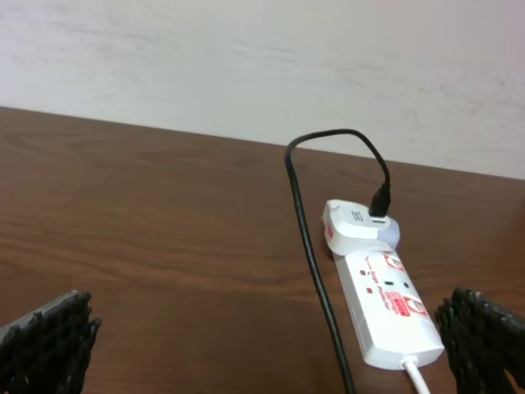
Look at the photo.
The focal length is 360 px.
1. How long is the white adapter at (395, 327) in reality?
16.0 cm
2. How far does the camera sit from the white adapter at (395, 327)?
28.0 cm
